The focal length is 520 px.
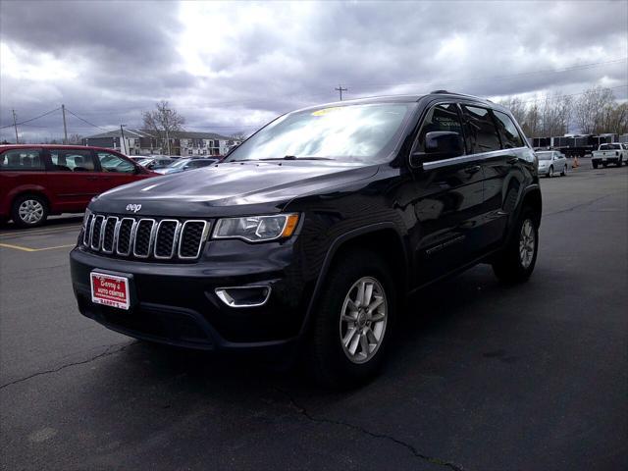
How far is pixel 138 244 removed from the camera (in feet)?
9.27

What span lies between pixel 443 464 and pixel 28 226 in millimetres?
11184

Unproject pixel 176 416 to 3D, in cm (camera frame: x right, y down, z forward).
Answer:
(-76, 100, 286)

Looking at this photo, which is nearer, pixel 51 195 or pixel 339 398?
pixel 339 398

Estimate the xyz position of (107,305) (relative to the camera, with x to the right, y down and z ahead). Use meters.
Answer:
(-1.16, 0.39, 2.92)

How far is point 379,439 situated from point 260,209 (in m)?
1.30

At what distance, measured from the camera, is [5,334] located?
13.9 feet

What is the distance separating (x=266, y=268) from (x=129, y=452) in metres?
1.11

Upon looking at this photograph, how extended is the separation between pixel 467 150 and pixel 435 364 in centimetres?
187

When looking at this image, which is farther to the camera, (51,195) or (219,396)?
(51,195)

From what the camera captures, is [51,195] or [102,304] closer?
[102,304]

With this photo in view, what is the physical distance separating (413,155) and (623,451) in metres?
2.06

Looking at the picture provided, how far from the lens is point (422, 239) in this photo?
3.56 m

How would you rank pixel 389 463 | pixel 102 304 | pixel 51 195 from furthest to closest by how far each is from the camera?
pixel 51 195 → pixel 102 304 → pixel 389 463

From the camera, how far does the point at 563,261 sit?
6.70m

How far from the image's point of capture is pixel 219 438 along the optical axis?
2.63 metres

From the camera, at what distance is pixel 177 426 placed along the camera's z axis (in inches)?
109

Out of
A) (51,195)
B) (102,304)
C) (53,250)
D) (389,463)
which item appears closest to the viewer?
(389,463)

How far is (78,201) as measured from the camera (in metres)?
11.8

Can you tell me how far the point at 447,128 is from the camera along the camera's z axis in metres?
4.19

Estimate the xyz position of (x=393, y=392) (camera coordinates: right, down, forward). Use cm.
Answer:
(48, 94, 310)

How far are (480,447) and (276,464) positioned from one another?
38.8 inches

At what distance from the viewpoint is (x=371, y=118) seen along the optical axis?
12.9 ft
